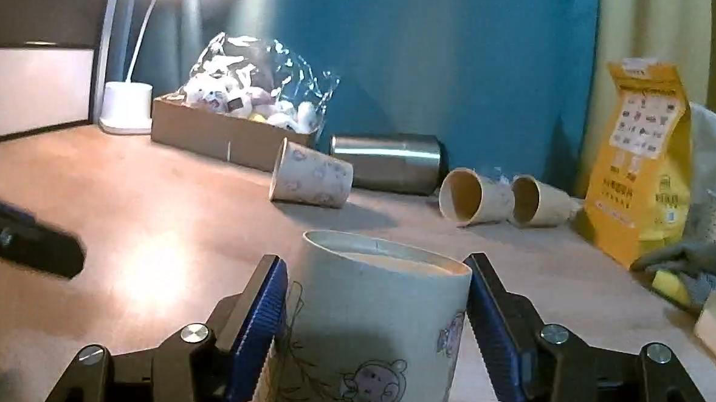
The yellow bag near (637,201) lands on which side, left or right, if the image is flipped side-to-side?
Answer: left
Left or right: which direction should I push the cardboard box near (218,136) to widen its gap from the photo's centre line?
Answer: left
